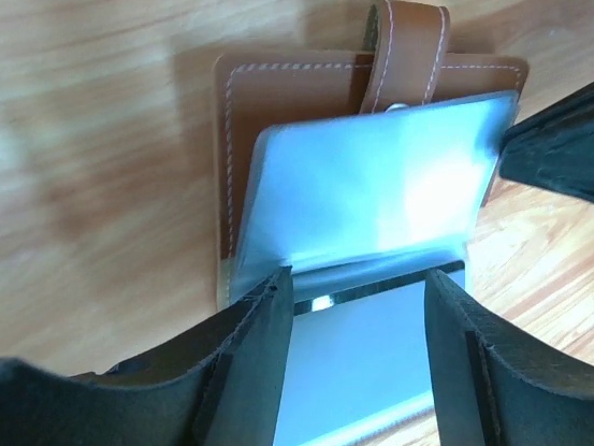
Q: Who's closer to the camera, pixel (408, 67) or pixel (455, 89)? Format: JSON
A: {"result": "pixel (408, 67)"}
Q: how far away is pixel (221, 340) from the camera in this shot
[mm] Format: JSON
A: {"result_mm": 90}
Q: Pick the nearer of pixel (126, 16) and pixel (474, 6). Format: JSON
A: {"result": "pixel (126, 16)"}
Q: Along the viewing direction, how far away is pixel (238, 248), in mm? Format: JSON
A: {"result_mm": 141}
Q: Tell me the distance between the camera and pixel (521, 173). [mm] Format: JSON
A: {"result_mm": 143}
Q: How long would a straight line from pixel (126, 16) to pixel (238, 248) be, in mm? Format: JSON
A: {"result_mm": 66}
Q: Measure how far pixel (521, 173) and pixel (221, 340) are from each other. [mm] Format: JSON
A: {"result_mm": 109}
